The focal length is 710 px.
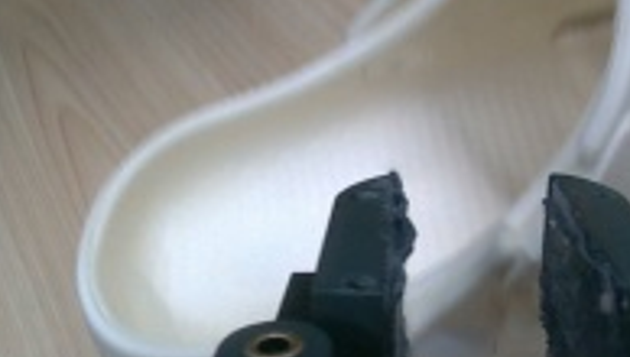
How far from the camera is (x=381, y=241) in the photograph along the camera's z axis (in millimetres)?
84

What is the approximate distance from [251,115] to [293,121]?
1.4cm

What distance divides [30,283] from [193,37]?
0.368 ft

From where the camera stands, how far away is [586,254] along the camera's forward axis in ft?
0.258

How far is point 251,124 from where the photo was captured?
22.0 cm

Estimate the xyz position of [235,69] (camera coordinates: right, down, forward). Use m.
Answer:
(-0.029, -0.041, 0.277)

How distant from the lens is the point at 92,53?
0.998ft

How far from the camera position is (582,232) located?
0.083m

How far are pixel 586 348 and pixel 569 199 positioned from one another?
0.022 m

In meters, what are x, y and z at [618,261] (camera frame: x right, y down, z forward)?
(0.034, 0.009, 0.074)

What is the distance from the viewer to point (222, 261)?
0.660ft

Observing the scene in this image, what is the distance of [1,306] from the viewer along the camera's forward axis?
0.244m

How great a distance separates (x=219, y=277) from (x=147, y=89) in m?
0.111

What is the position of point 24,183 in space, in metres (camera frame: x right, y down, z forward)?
(-0.104, 0.002, 0.273)

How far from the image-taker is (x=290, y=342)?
0.238 feet

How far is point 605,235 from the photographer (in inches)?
3.15
